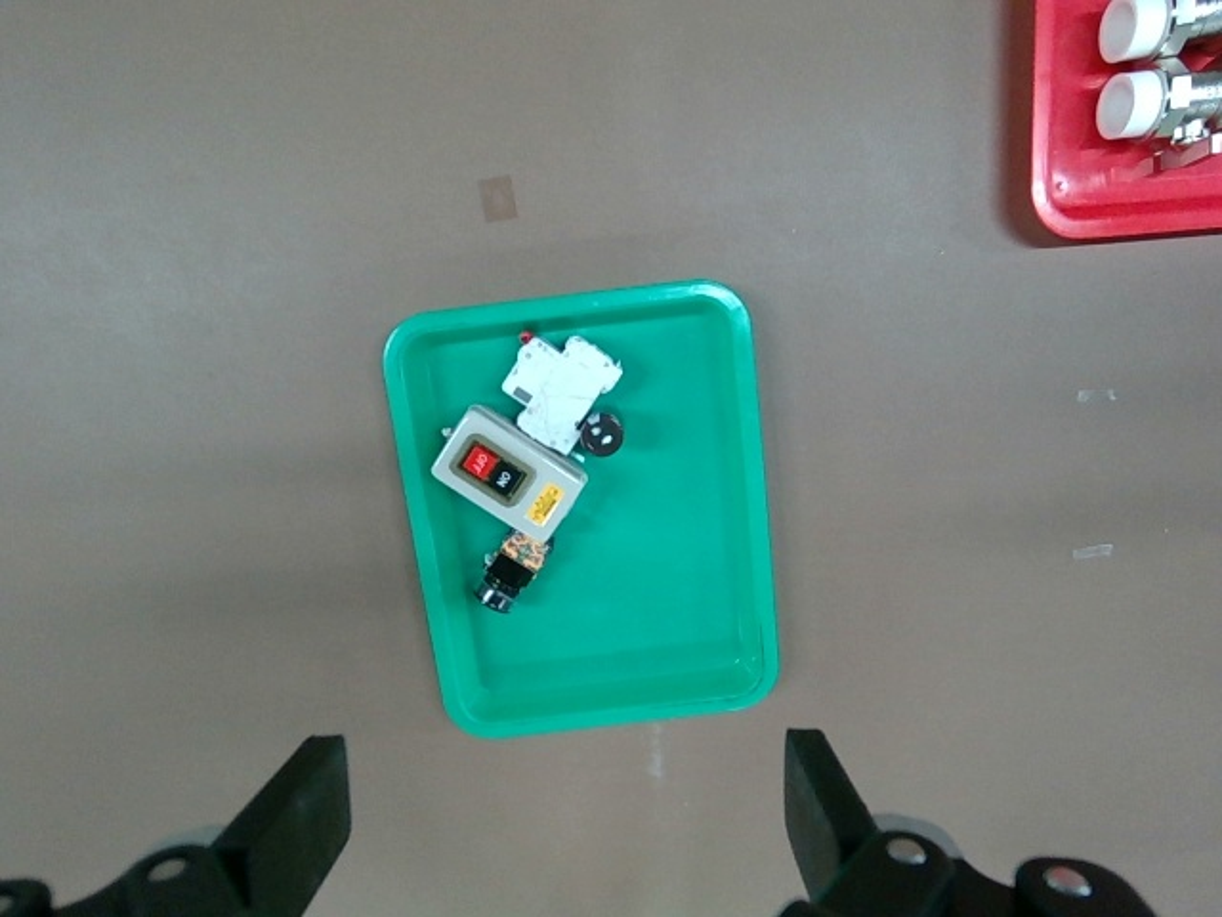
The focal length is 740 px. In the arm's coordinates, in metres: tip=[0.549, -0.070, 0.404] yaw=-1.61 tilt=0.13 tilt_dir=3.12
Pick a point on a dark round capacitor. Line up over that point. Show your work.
Dark round capacitor: at (600, 428)
Going straight down, the gripper lands at: (600, 445)
Error right in the picture ≈ 0.000 m
Error up in the picture ≈ 0.012 m
Picture right, in the arm's axes = (cos(yaw), sin(yaw)) = (cos(-1.61), sin(-1.61)) = (-0.039, -0.999)
Picture up, in the arm's axes = (-sin(yaw), cos(yaw)) = (0.999, -0.039)
Move = error right × picture right + error up × picture up = 0.000 × (-0.039, -0.999) + 0.012 × (0.999, -0.039) = (0.012, 0.000) m
New position = tip + move = (0.549, -0.070) + (0.012, 0.000) = (0.561, -0.070) m
Distance to move = √(0.012² + 0.000²) = 0.012 m
Lined up to begin with (within 0.02 m)? 0.012 < 0.02, so yes
